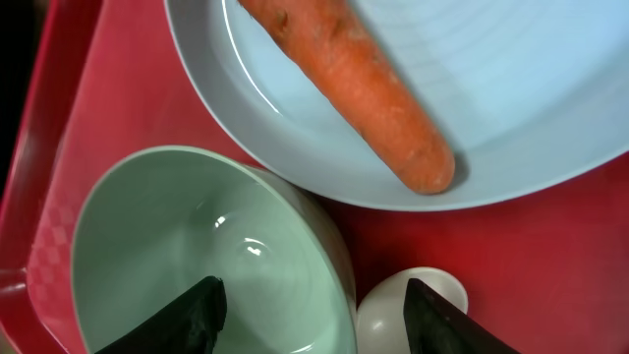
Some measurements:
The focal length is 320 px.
Question: Which is nearer to the camera, would you say: the spot at pixel column 489, row 106 or the spot at pixel column 69, row 196?
1: the spot at pixel column 69, row 196 2: the spot at pixel column 489, row 106
Answer: 2

Question: please estimate depth for the spot at pixel column 126, row 248
1: 137 mm 2: 52 mm 3: 84 mm 4: 224 mm
Answer: 1

Question: distance camera the spot at pixel column 535, row 180
1: 156 mm 2: 92 mm 3: 447 mm 4: 264 mm
Answer: 2

Question: is the spot at pixel column 199, row 270 behind the spot at pixel column 601, row 231 depth-wise
1: No 2: Yes
Answer: 2

Question: How much distance lies between the spot at pixel column 199, row 270 and the spot at pixel column 535, row 180, point to point?
1: 147 mm 2: 70 mm
Answer: 1

Question: what depth is the spot at pixel column 481, row 34 at
1: 403 mm 2: 105 mm 3: 206 mm
Answer: 2

